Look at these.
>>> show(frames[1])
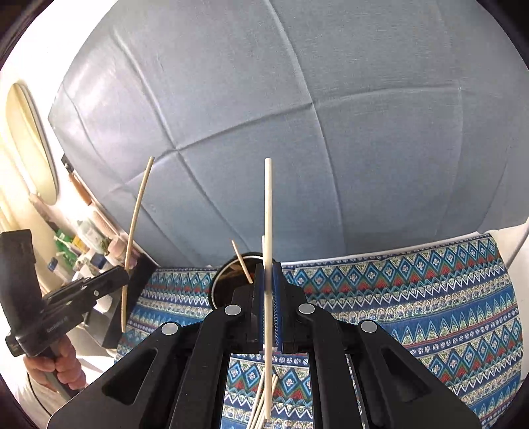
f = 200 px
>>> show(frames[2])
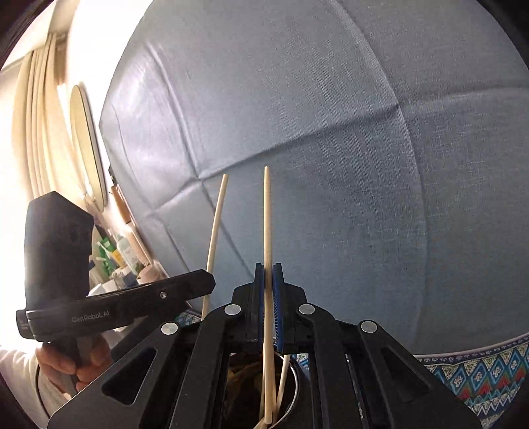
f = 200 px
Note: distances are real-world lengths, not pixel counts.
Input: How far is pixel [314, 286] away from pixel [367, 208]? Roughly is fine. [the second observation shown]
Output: 112 mm
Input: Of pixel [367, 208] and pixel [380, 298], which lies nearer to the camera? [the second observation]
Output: pixel [367, 208]
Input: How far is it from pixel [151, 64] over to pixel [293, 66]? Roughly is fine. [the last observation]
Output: 215 mm
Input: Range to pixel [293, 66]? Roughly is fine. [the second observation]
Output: 116 mm
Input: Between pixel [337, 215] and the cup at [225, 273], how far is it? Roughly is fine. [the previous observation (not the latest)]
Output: 201 mm
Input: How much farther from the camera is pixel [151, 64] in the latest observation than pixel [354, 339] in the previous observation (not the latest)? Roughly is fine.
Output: 119 mm
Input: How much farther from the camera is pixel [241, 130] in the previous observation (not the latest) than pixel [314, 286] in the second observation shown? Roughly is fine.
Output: 36 mm
